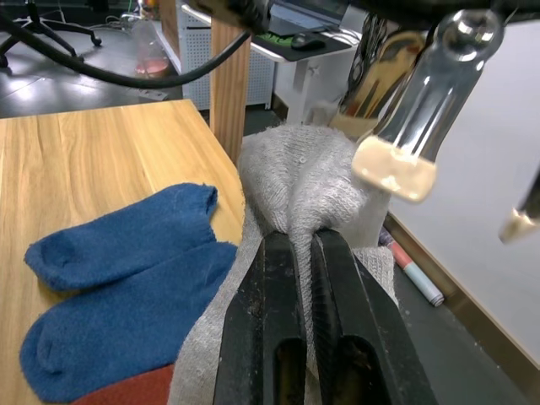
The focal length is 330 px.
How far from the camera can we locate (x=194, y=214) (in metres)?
0.340

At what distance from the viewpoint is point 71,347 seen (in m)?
0.229

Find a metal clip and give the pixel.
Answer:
(414, 135)

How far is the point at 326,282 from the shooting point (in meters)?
0.070

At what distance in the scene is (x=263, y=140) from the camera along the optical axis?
108 millimetres

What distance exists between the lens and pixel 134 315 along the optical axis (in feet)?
0.845

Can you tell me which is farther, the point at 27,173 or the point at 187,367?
the point at 27,173

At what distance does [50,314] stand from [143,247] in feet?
0.285

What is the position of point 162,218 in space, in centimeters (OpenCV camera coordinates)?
(-11.0, 2.0, 33.5)

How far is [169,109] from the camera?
1.698 feet

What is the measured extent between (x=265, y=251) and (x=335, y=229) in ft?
0.075

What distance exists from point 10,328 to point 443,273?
3.639ft

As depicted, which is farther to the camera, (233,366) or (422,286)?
(422,286)

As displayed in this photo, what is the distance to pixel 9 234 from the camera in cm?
30.4

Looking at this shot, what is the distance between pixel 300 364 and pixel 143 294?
0.243 m

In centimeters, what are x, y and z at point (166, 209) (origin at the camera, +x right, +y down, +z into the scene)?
(-10.9, 1.1, 34.5)

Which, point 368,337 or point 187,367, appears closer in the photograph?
point 368,337

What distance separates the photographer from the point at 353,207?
9.0 centimetres
